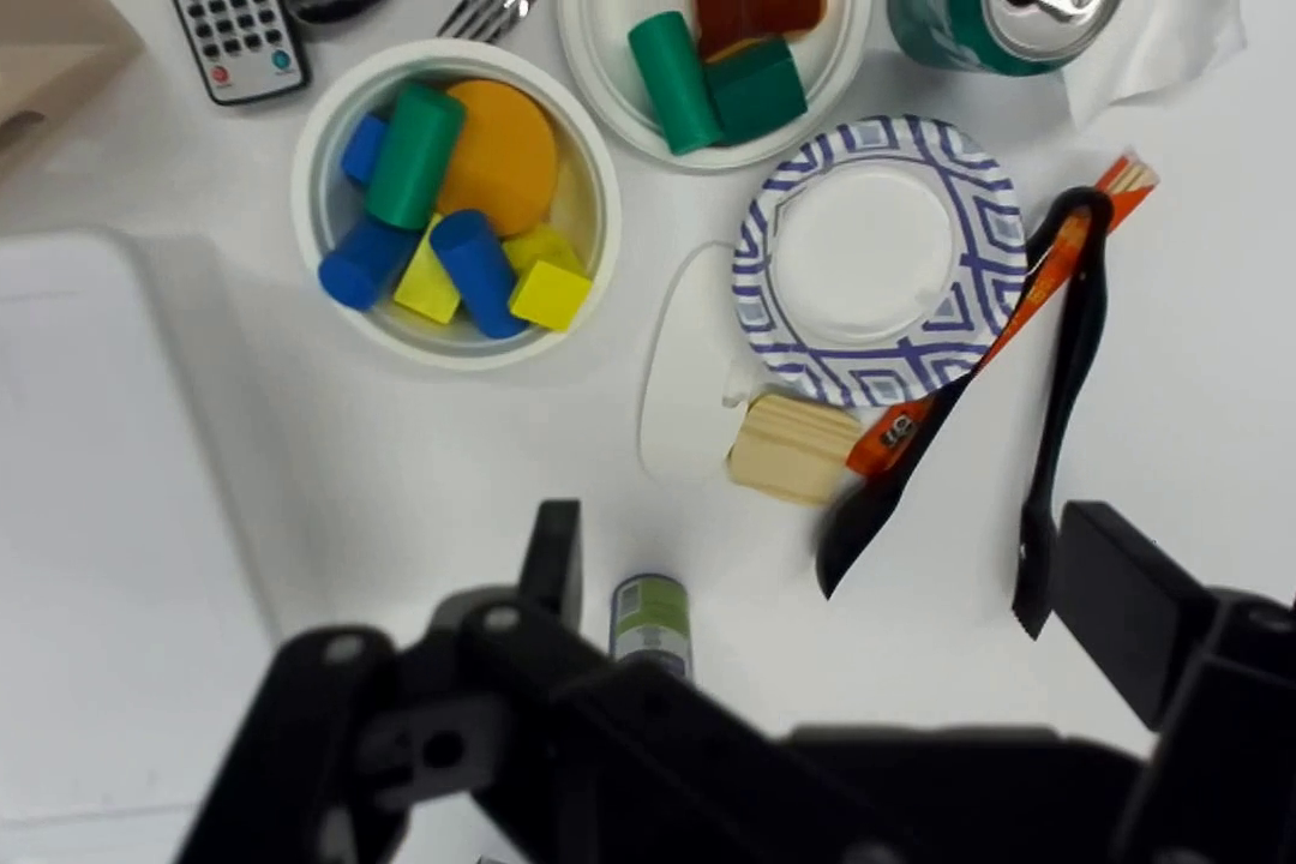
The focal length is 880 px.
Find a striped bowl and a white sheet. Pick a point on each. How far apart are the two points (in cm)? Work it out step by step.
Striped bowl: pixel (879, 257), depth: about 48.3 cm
White sheet: pixel (1167, 54), depth: about 42.5 cm
Gap in the image plane: about 15.1 cm
Depth gap = 48.3 - 42.5 = 5.8 cm
Total distance = sqrt(gap in the image plane^2 + depth gap^2) = sqrt(15.1^2 + 5.8^2) = 16.2 cm
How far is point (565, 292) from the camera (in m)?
0.42
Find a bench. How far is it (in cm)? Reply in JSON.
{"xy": [453, 443], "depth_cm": 52.9}
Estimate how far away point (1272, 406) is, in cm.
52.9
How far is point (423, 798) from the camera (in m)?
0.12
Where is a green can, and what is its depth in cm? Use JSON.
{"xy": [951, 39], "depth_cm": 36.0}
